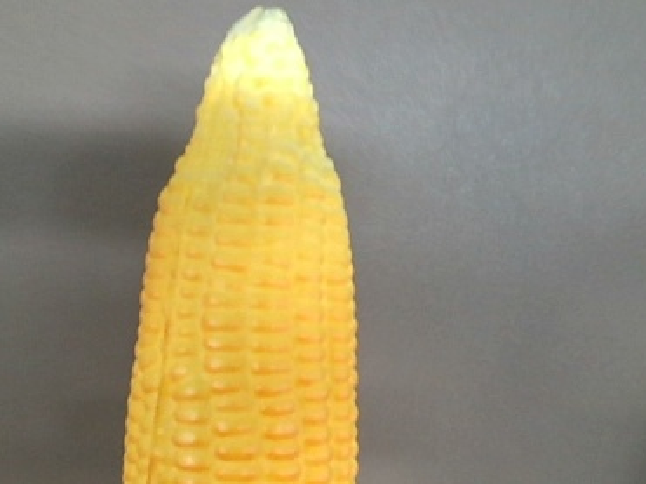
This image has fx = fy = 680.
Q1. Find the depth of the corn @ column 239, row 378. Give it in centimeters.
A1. 12.1 centimeters

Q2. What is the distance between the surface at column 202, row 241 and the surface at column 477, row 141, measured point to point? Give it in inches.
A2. 4.8 inches

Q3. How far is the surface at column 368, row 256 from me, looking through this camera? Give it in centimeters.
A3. 22.3 centimeters

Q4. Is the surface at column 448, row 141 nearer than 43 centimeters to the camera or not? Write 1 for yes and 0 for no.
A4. 1

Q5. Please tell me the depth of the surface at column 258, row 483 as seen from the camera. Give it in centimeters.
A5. 12.0 centimeters

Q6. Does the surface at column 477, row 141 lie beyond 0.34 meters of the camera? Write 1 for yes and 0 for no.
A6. 0

